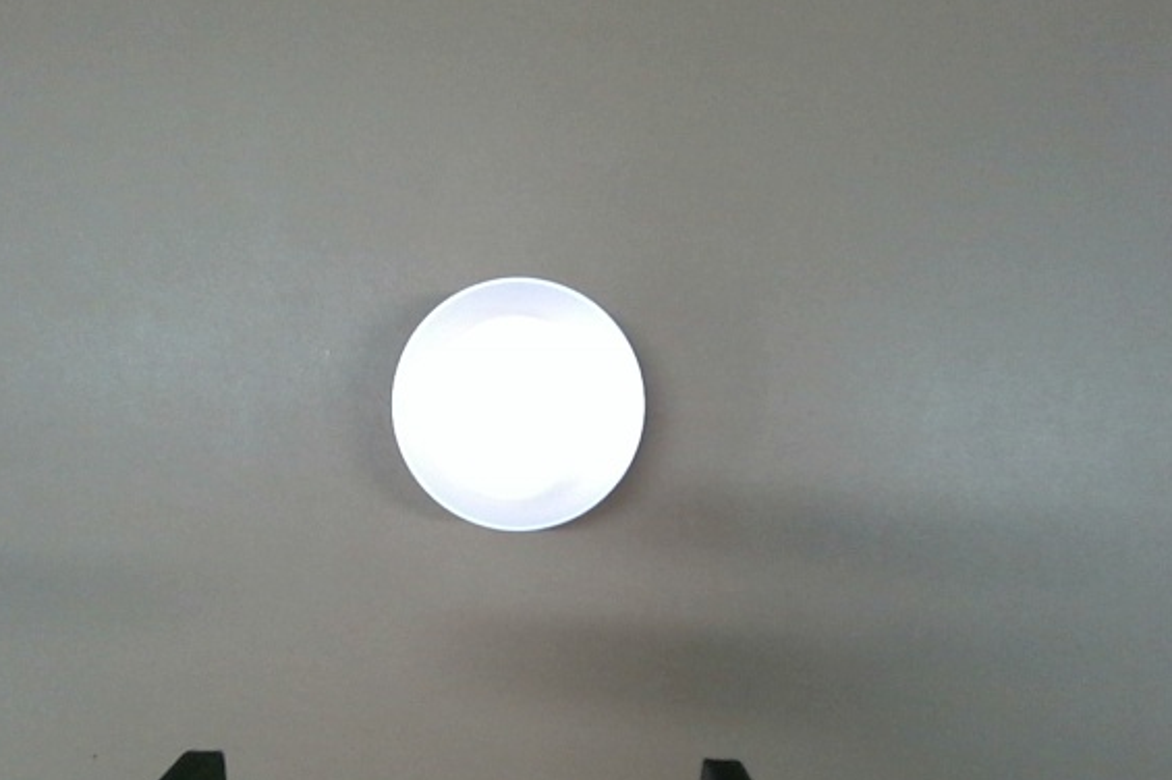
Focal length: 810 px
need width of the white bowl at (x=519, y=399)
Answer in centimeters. 12.4 cm
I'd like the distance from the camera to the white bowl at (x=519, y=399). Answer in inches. 16.2 in
